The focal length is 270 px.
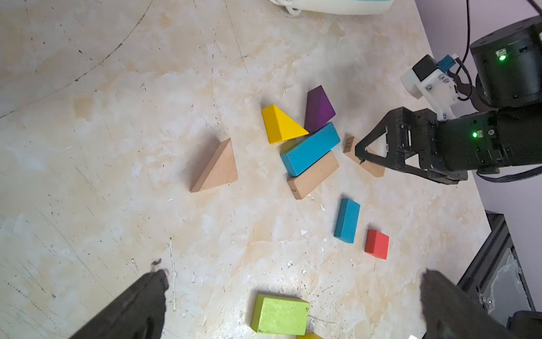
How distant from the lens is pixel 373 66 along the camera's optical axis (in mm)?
449

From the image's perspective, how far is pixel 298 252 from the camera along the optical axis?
33.7 centimetres

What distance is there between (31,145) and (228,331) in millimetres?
228

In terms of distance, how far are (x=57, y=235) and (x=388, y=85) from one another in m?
0.486

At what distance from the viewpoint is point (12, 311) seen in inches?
8.37

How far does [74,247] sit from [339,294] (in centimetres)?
29.1

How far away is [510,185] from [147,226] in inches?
29.56

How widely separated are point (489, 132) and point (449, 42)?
0.452 meters

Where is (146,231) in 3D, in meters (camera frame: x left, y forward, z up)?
(0.109, 0.257, -0.050)

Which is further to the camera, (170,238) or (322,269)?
(322,269)

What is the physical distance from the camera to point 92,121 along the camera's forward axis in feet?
0.791

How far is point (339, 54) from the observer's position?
1.339 ft

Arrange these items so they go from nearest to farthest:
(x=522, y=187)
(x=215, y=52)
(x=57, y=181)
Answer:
(x=57, y=181)
(x=215, y=52)
(x=522, y=187)

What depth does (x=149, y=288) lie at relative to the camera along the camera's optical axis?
0.099m

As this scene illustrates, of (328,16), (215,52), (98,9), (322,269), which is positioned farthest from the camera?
(328,16)

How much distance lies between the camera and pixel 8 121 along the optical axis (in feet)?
0.705

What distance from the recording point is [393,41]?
19.36 inches

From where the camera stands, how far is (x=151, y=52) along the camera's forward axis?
0.269 metres

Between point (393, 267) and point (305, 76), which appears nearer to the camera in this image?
point (305, 76)

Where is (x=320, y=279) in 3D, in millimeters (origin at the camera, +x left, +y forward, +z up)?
(-63, 350, -124)

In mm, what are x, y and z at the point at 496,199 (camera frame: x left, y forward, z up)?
(-548, 639, -66)

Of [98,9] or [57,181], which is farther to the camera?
[98,9]

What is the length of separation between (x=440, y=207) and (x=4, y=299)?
586 millimetres
